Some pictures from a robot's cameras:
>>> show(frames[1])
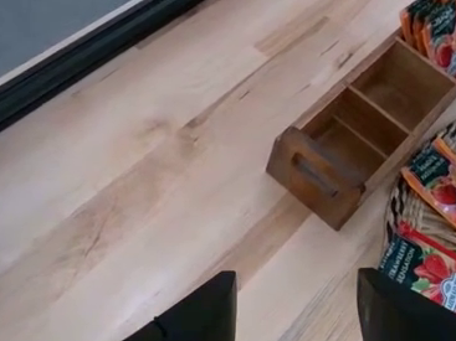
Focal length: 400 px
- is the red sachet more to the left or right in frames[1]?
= right
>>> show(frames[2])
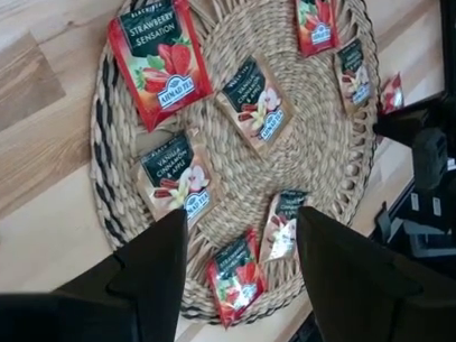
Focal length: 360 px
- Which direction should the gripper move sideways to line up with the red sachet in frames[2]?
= left
